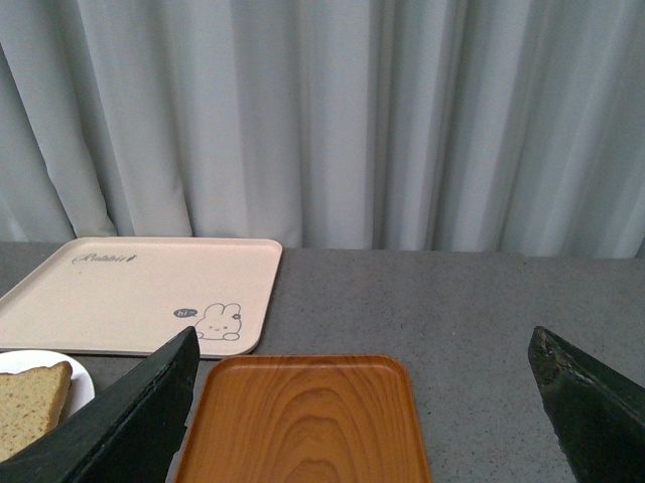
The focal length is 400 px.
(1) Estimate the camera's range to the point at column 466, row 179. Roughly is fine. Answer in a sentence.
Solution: The scene depth at the point at column 466, row 179 is 0.63 m.
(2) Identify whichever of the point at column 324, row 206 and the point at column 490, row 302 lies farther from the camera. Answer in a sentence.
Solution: Between the point at column 490, row 302 and the point at column 324, row 206, the one that lies farther from the camera is the point at column 324, row 206.
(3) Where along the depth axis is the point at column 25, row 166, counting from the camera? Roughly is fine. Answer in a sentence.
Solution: The point at column 25, row 166 lies at roughly 0.61 m from the camera.
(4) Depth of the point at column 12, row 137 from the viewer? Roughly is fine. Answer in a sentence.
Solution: The camera is separated from the point at column 12, row 137 by 0.58 m.
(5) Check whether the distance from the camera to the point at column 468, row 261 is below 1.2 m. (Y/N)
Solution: Y
